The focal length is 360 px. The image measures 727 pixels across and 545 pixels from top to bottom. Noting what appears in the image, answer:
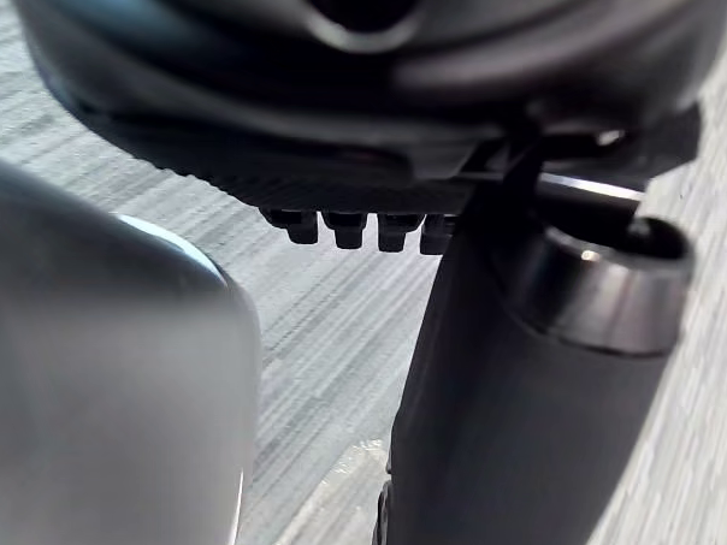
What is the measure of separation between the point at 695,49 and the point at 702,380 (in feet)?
3.29

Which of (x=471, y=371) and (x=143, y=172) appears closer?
(x=471, y=371)

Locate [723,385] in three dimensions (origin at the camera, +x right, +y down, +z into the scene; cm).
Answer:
(80.6, 25.2, 73.8)

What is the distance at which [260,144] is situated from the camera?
0.05m

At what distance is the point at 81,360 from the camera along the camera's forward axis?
18.6 centimetres

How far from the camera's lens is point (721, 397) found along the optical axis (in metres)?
0.72

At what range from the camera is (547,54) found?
0.04 m

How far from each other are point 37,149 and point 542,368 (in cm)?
67.1

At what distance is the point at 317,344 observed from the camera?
607mm

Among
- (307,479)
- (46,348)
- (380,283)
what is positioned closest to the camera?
(46,348)

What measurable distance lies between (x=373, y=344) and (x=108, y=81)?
24.84 inches

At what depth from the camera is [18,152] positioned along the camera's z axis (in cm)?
49.5

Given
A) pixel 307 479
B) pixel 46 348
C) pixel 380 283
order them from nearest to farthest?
1. pixel 46 348
2. pixel 307 479
3. pixel 380 283

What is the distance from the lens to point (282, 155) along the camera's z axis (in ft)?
0.17

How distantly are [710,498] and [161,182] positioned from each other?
118.6 centimetres

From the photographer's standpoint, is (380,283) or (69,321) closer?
(69,321)

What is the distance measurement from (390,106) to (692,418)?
1.00m

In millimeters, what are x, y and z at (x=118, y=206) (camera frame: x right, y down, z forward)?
(-347, -93, 536)

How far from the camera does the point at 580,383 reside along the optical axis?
0.142 ft

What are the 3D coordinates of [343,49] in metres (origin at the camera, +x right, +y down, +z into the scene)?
(-0.002, -0.024, 0.041)

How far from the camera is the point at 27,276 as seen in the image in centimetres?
17.8

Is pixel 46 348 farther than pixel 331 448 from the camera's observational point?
No
